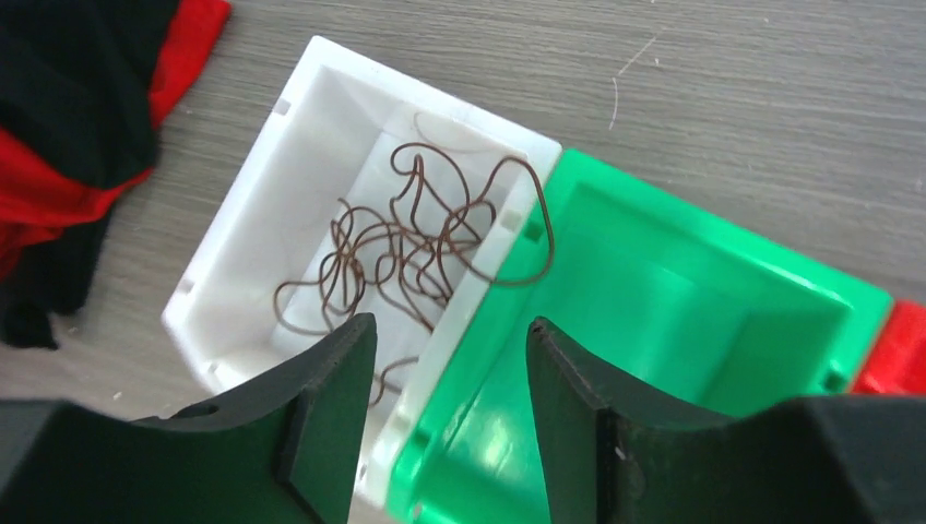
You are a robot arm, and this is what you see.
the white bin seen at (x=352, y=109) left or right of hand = Left
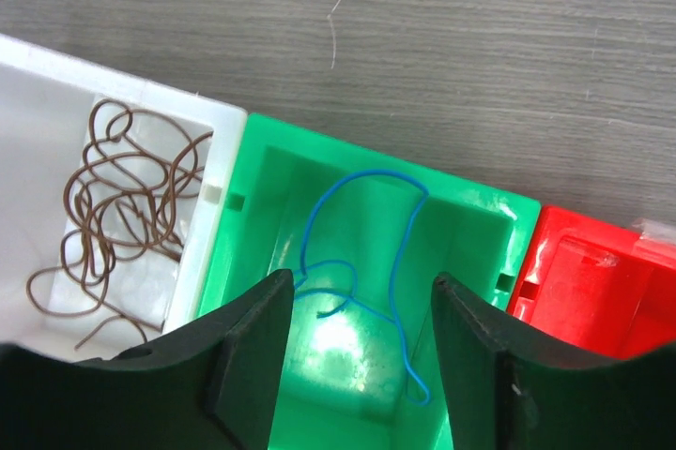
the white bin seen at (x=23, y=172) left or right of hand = Left
